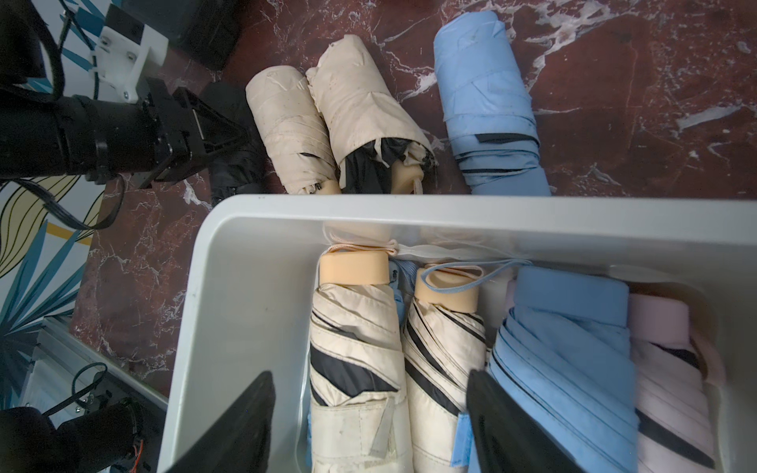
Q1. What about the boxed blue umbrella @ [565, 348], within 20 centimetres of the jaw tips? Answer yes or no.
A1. Yes.

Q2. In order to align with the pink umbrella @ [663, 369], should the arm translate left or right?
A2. Right.

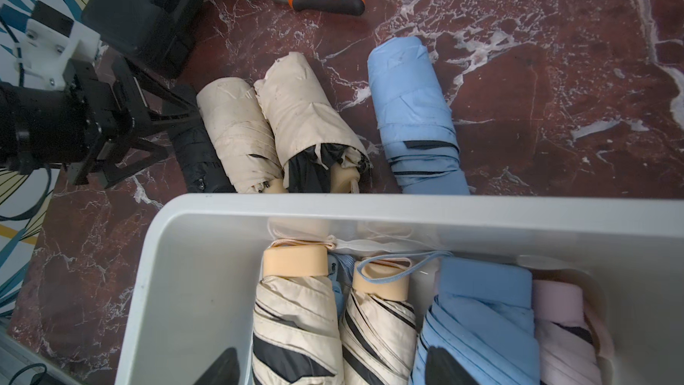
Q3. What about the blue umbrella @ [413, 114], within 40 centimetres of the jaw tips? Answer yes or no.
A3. Yes.

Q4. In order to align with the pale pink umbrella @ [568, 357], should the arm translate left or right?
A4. Right.

